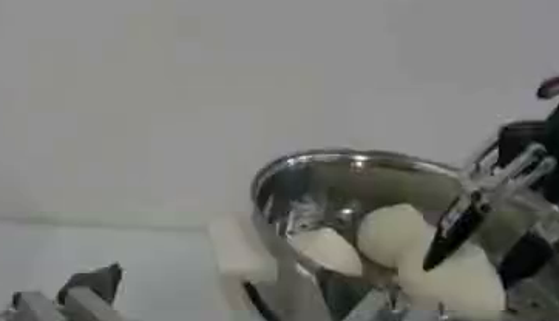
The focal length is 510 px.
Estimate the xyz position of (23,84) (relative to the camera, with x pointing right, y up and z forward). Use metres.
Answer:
(-0.351, 0.105, 0.653)

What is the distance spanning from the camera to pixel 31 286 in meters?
0.607

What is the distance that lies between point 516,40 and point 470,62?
66 millimetres

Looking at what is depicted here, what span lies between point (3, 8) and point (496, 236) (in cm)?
63.6

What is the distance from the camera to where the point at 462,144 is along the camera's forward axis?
0.808 metres

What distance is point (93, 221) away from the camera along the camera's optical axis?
0.755 m

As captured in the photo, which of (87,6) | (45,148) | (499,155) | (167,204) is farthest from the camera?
(167,204)

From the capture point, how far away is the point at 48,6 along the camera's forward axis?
0.618 m

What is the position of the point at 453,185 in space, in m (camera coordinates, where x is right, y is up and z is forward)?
(0.178, -0.026, 0.571)

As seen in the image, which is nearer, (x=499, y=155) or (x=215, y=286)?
(x=499, y=155)

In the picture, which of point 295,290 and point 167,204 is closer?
point 295,290

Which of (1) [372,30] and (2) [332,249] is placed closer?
(2) [332,249]

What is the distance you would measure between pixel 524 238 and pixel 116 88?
51.0 centimetres

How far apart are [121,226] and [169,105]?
21.0 centimetres

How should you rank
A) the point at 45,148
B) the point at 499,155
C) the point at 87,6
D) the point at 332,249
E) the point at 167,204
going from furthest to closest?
the point at 167,204 > the point at 45,148 > the point at 87,6 > the point at 332,249 > the point at 499,155

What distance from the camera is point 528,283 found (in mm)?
517

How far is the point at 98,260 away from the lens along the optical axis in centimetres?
68.0

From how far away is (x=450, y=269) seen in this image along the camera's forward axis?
15.17 inches

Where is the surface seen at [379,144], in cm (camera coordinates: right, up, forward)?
(14.2, 2.4, 78.3)

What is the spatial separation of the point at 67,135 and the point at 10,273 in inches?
8.06

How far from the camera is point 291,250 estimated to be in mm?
370

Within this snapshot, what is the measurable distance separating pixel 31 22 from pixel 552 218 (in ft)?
1.979

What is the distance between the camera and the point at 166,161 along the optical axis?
2.416ft
